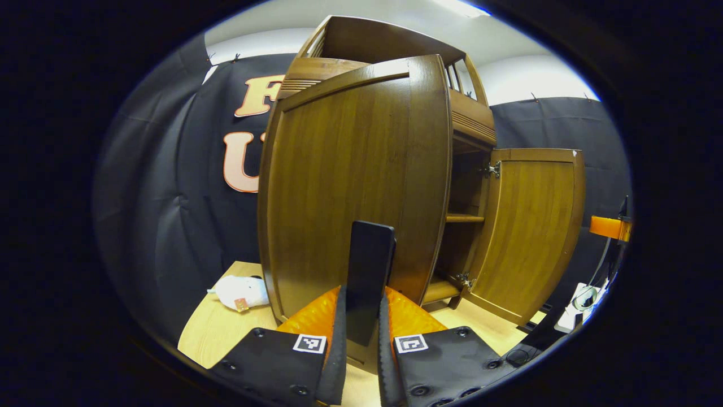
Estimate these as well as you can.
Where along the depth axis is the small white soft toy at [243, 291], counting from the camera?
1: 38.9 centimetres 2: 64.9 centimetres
1

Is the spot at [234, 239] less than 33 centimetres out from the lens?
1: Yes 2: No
2

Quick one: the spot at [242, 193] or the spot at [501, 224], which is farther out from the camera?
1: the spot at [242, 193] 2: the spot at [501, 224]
1

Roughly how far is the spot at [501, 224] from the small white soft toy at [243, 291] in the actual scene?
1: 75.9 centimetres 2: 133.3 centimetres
1

